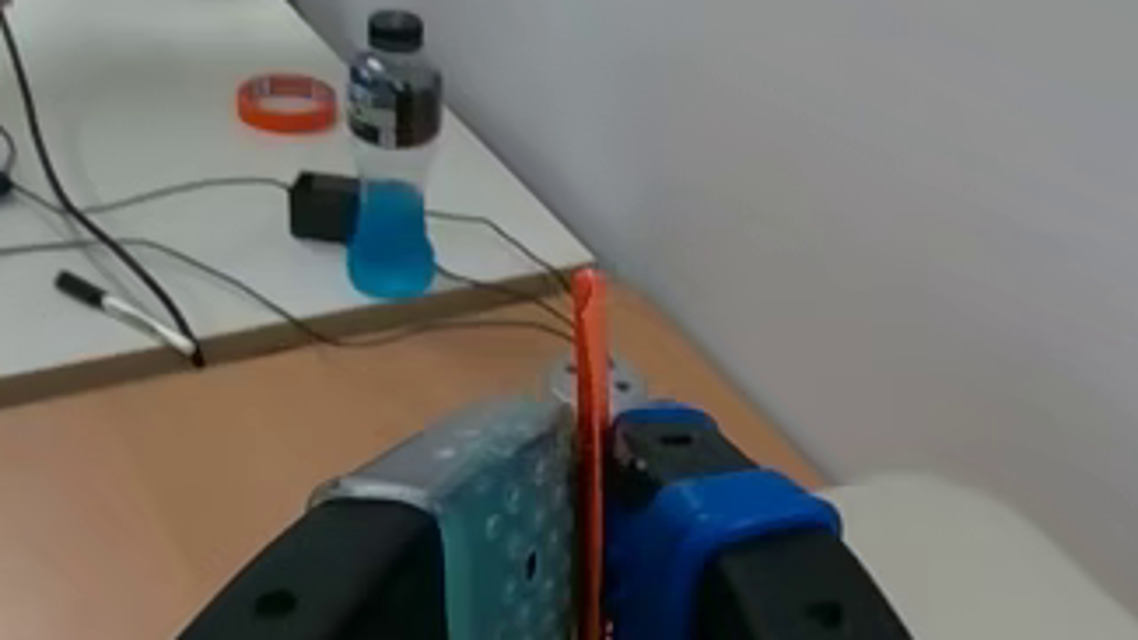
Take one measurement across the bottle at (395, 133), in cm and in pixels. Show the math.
Real span ≈ 22.6 cm
Endpoints: (395, 12), (395, 295)
Span in the image = 295 - 12 = 283 px
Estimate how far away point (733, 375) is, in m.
1.091
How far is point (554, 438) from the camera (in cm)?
11.9
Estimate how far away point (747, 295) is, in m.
1.052
